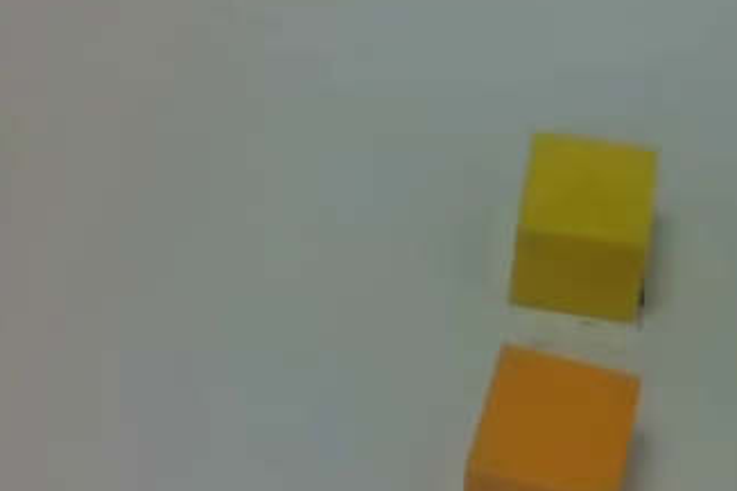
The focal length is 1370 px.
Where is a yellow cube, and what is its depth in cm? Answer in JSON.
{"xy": [586, 216], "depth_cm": 41.2}
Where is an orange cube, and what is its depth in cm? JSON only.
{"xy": [557, 428], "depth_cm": 36.9}
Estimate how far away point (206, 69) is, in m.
0.485
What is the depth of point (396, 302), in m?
0.432
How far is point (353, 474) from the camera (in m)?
0.393
